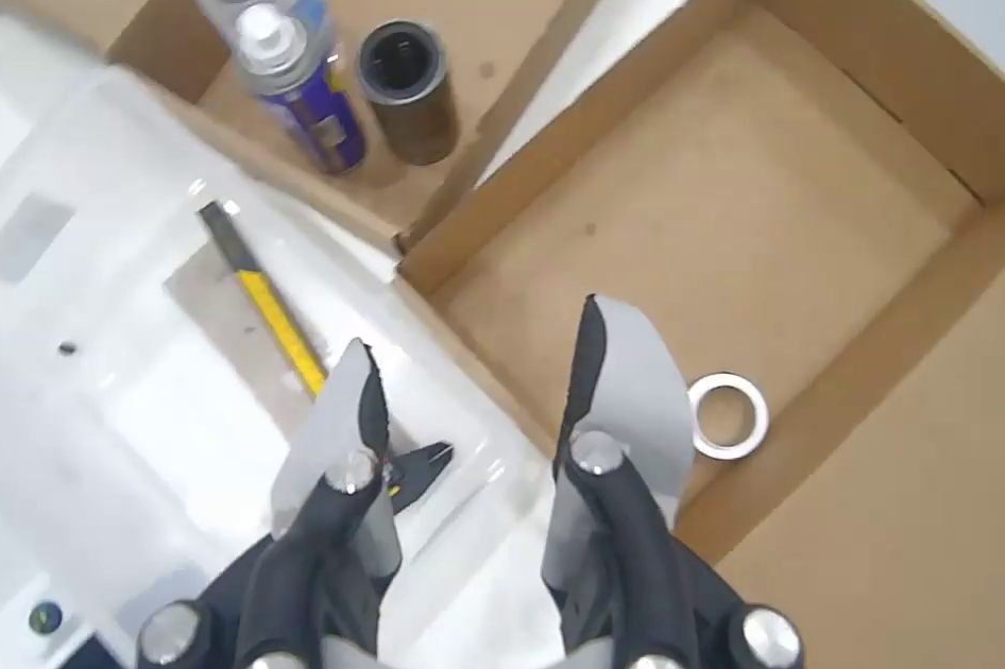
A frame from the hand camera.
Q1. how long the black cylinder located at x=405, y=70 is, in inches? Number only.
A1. 3.1

